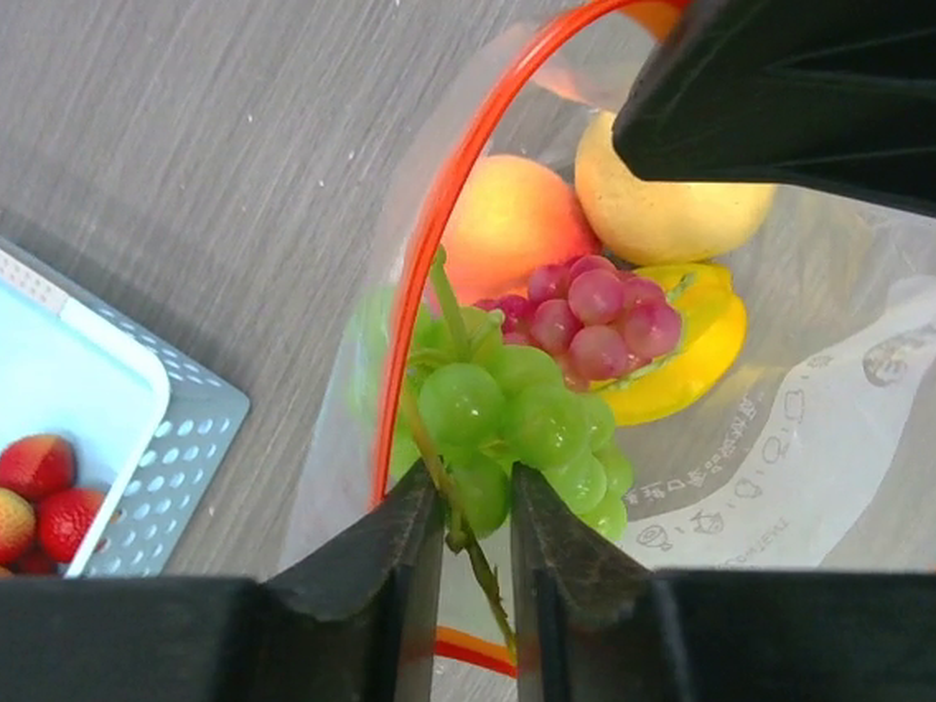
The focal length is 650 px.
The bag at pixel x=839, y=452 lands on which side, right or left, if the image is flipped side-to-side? Left
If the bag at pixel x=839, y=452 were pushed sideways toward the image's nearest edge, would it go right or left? Right
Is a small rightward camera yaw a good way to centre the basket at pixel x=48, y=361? No
